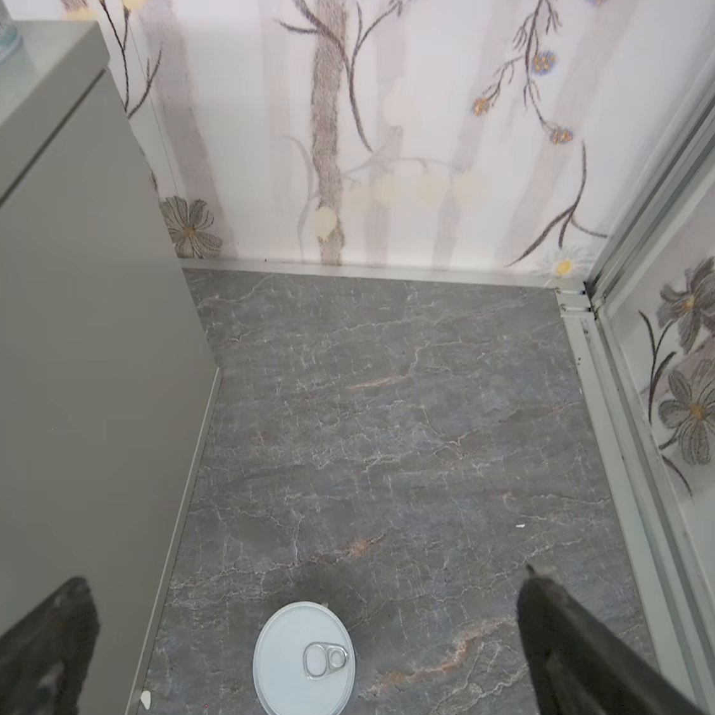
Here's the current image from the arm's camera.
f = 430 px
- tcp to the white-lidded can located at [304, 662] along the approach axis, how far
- 13 centimetres.
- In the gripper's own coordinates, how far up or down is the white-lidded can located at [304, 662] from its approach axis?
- Down by 25 centimetres.
